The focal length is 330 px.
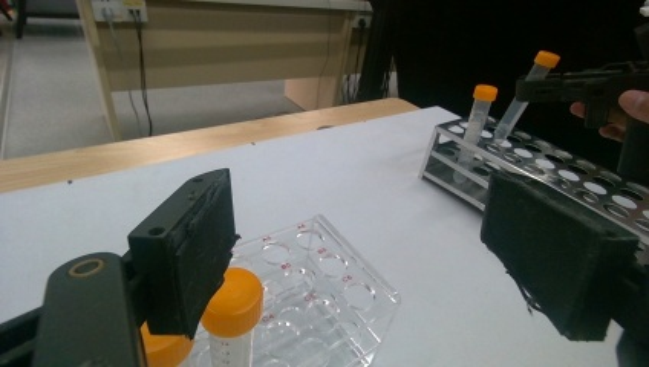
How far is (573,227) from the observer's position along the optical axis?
2.77 inches

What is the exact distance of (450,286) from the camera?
0.28 m

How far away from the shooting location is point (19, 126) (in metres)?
1.66

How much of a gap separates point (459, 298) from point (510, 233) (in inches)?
8.07

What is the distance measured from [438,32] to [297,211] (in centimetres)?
122.2

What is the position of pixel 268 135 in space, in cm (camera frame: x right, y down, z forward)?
(-8.2, -7.1, 50.0)

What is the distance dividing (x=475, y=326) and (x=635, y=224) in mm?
164

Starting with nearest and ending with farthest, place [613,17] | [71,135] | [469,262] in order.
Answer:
[469,262] < [613,17] < [71,135]

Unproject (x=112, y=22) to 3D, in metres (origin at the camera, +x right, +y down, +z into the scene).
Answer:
(-0.771, -0.589, 1.205)

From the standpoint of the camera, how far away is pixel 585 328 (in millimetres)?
70

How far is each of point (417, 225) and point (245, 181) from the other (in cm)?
18.8

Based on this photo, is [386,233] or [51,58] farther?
[51,58]

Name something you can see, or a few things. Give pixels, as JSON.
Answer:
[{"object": "clear tray", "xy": [337, 291]}]

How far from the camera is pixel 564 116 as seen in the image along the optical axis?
983 mm

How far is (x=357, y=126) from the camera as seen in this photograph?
1.724 feet

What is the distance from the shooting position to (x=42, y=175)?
35.5 cm

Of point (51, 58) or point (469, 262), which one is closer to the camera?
point (469, 262)

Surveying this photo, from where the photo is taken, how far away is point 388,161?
1.455 ft
